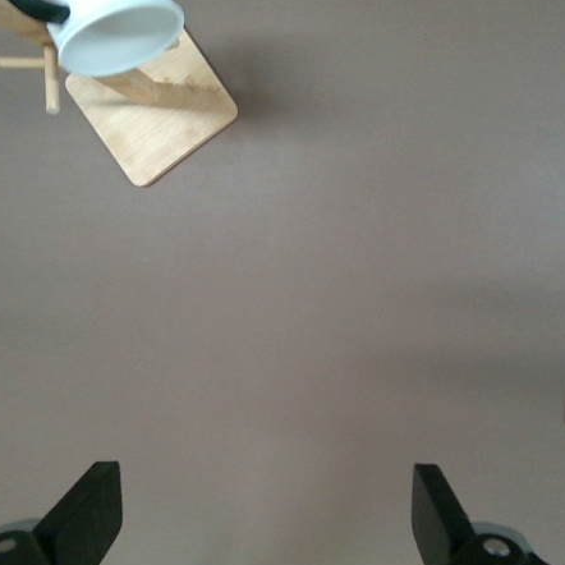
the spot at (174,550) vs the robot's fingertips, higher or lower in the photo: lower
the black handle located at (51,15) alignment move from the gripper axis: left by 0.14 m, up by 0.22 m
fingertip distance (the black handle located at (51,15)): 0.30 m
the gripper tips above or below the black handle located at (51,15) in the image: below
